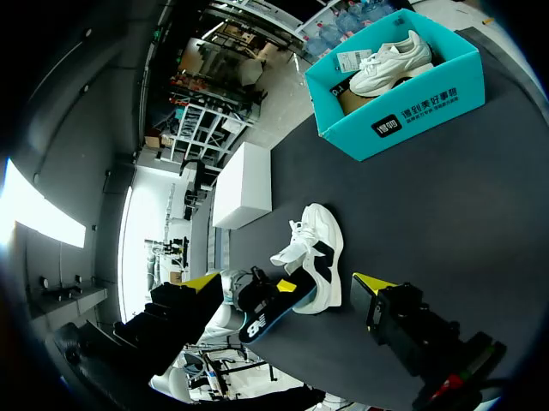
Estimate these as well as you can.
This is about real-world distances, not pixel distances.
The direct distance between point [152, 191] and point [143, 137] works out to 1.55 m.
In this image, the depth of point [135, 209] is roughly 3.28 m.
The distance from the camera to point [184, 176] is 3.39 m.
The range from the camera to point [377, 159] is 0.39 m.
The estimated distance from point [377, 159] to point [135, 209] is 4.91 m.
